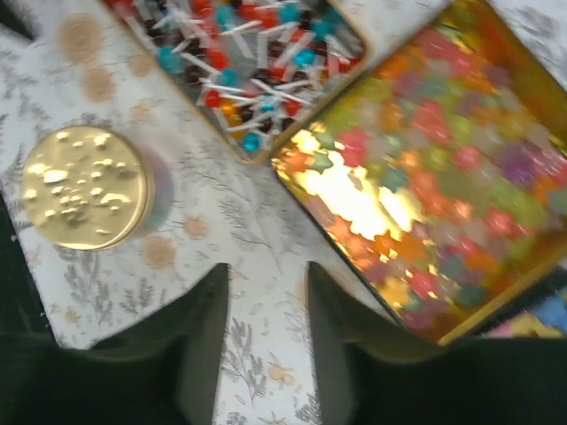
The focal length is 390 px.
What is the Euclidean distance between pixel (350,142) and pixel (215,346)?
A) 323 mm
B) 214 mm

B

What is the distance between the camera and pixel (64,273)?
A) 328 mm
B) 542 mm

A

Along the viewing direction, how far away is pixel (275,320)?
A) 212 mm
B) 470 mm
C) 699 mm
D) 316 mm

D

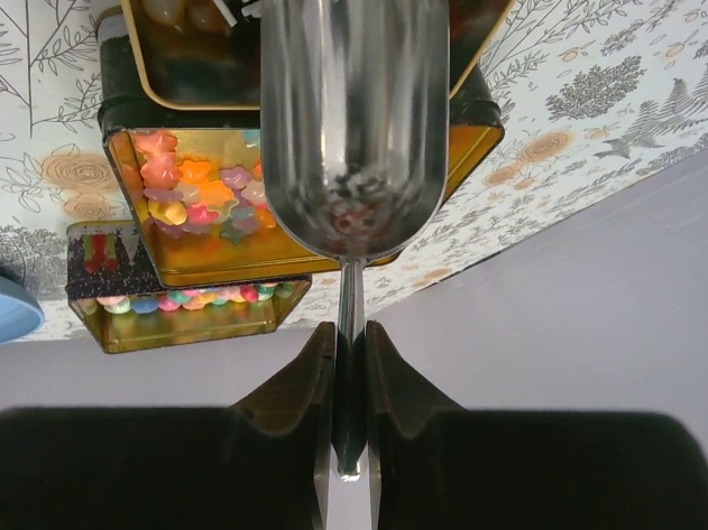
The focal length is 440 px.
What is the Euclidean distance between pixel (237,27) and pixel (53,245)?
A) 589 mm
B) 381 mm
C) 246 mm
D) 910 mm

C

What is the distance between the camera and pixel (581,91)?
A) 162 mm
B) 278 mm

B

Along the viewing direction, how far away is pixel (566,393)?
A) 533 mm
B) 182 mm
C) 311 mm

A

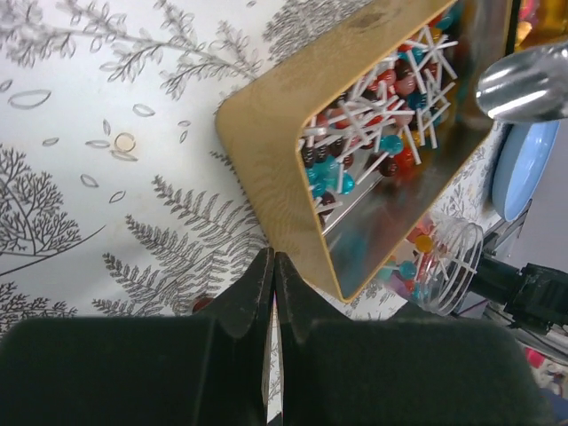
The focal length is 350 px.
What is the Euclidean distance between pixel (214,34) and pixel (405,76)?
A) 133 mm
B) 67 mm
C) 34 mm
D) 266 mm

A

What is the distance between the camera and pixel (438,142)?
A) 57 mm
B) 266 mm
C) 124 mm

B

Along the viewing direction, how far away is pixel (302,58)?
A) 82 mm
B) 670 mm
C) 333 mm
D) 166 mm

D

